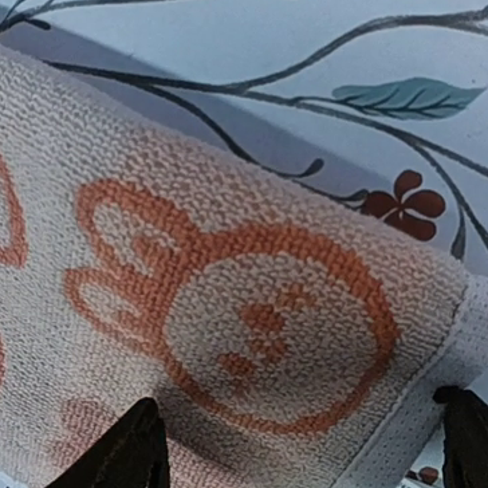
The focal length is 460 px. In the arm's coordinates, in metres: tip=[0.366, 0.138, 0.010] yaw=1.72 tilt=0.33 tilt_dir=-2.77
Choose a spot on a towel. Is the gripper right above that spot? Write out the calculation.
Towel: at (78, 262)
Going straight down, the gripper lands at: (305, 420)
Gap right in the picture ≈ -0.046 m
Gap up in the picture ≈ 0.038 m
Picture right, in the arm's axes = (cos(yaw), sin(yaw)) = (cos(1.72), sin(1.72)) = (-0.149, 0.989)
Picture up, in the arm's axes = (-sin(yaw), cos(yaw)) = (-0.989, -0.149)
Move = gap right · picture right + gap up · picture up = -0.046 · (-0.149, 0.989) + 0.038 · (-0.989, -0.149) = (-0.031, -0.051) m
Target = tip + move = (0.366, 0.138) + (-0.031, -0.051) = (0.335, 0.087) m
Length of the move = √((-0.031)² + (-0.051)²) = 0.060 m
Lined up (within 0.02 m)? 0.060 ≥ 0.02, so no
